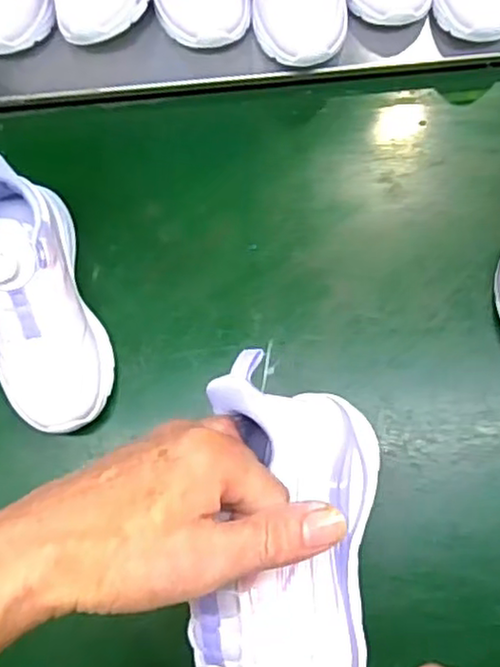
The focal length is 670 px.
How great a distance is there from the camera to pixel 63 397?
556 millimetres

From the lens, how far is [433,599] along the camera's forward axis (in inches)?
20.60

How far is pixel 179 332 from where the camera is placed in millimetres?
603

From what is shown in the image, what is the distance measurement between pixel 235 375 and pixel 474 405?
11.55 inches

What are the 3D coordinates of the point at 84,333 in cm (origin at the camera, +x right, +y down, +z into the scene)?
(-13.5, 0.0, 56.3)

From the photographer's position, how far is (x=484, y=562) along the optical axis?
0.533 metres

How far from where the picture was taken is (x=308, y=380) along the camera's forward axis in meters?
0.578

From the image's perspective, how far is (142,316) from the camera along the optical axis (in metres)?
0.605

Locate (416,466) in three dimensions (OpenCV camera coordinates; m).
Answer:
(0.141, 0.112, 0.553)

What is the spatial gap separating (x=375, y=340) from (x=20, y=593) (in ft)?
1.287

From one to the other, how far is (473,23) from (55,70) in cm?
39.2

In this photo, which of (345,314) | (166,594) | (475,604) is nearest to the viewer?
(166,594)

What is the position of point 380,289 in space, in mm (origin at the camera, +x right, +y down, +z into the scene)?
(119, -40, 594)

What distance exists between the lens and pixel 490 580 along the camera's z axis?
1.737 feet

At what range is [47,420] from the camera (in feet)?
1.832

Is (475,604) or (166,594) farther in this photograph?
(475,604)

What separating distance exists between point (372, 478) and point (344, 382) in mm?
198

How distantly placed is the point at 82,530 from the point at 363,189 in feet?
1.464

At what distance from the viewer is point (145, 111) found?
625mm

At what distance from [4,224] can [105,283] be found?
0.111 metres

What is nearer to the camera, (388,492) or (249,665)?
(249,665)

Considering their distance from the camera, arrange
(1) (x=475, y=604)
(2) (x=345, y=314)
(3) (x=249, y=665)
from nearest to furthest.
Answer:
(3) (x=249, y=665) < (1) (x=475, y=604) < (2) (x=345, y=314)

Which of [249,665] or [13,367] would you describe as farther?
[13,367]
